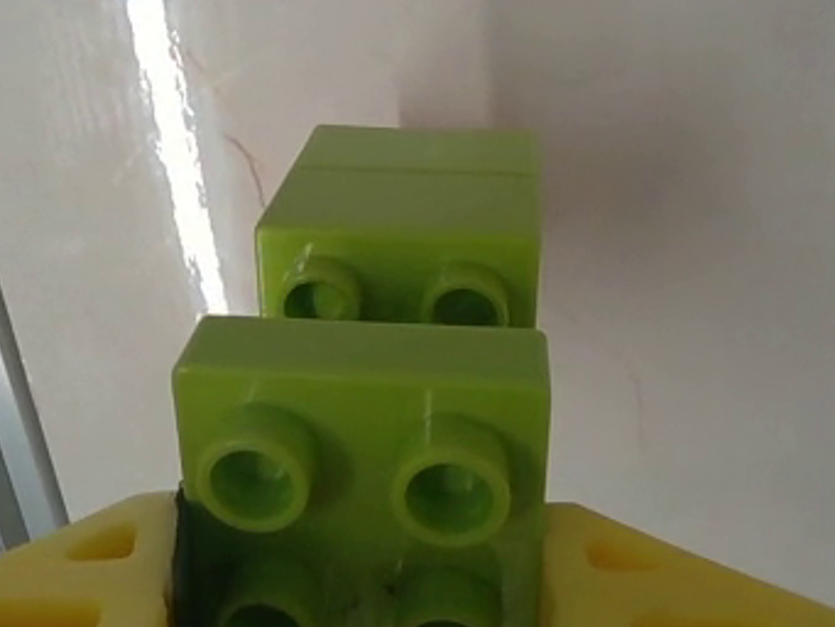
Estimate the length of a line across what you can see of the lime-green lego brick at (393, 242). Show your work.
Actual span ≈ 3.0 cm
Endpoints: (257, 236), (536, 250)
Span in the image = sqrt((536 - 257)^2 + (250 - 236)^2) = 279 px
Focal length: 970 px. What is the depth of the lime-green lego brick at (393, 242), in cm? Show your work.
Depth = focal length * actual span / span in the image = 970 * 3.0 / 279 = 10.4 cm
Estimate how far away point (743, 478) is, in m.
0.218
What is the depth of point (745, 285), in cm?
19.9
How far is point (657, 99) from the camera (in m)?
0.186
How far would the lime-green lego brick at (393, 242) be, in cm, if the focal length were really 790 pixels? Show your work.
Depth = focal length * actual span / span in the image = 790 * 3.0 / 279 = 8.5 cm
